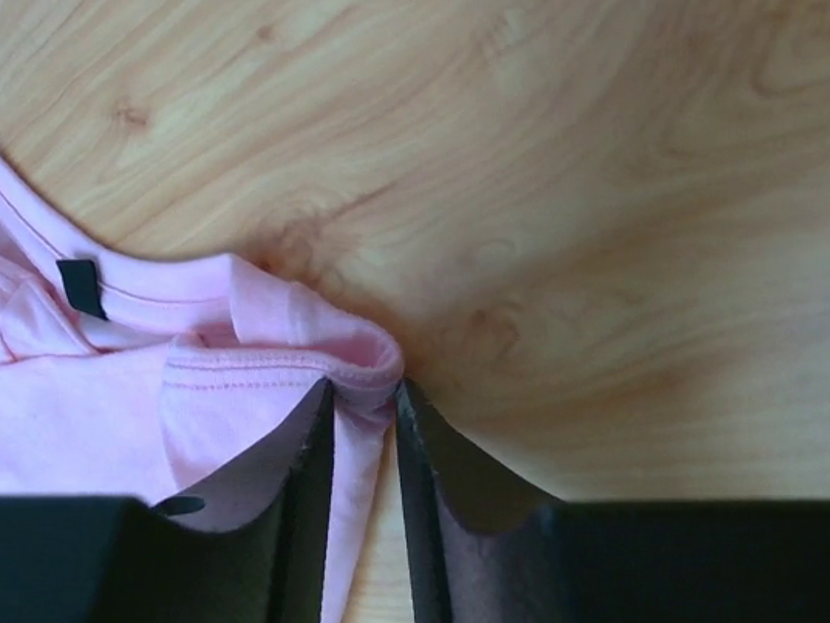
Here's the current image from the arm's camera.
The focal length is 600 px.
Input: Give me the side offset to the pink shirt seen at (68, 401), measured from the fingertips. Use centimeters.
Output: 10.7 cm left
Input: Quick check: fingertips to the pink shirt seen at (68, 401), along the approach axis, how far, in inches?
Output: 1.4 in
